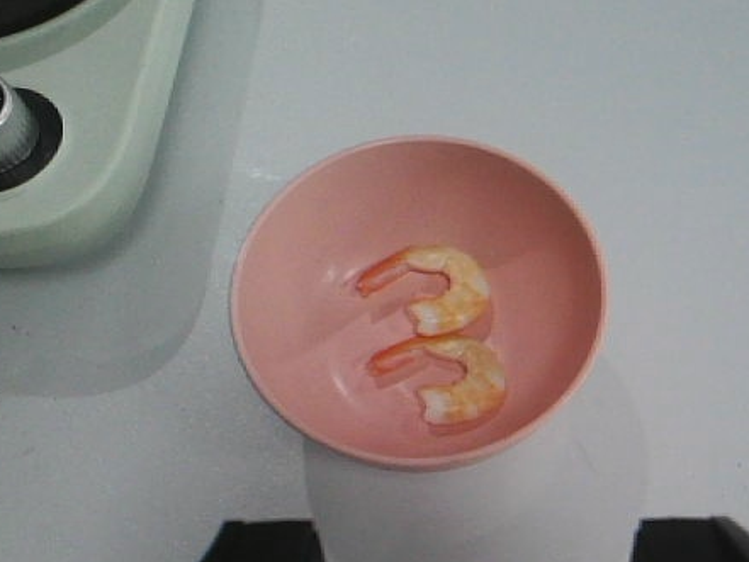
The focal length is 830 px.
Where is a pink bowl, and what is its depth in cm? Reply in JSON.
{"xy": [382, 197], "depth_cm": 34.0}
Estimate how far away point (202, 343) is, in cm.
35.6
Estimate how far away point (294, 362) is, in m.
0.324
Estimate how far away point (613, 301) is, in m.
0.365
